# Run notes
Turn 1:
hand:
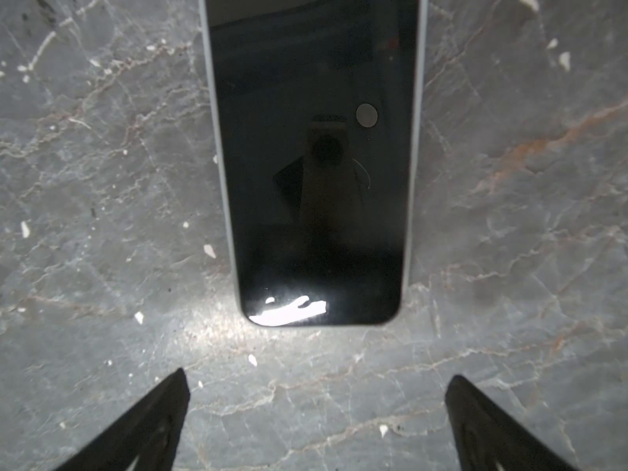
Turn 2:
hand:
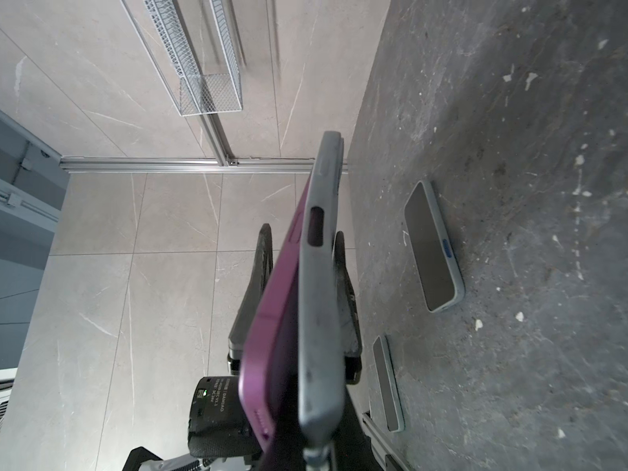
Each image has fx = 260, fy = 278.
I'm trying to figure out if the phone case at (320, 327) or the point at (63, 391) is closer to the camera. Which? The phone case at (320, 327), it seems.
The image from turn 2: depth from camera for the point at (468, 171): It's 264 millimetres away.
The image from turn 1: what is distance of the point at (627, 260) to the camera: 112 millimetres from the camera.
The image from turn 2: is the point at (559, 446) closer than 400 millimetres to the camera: yes
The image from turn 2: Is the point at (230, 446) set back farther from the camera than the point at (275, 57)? no
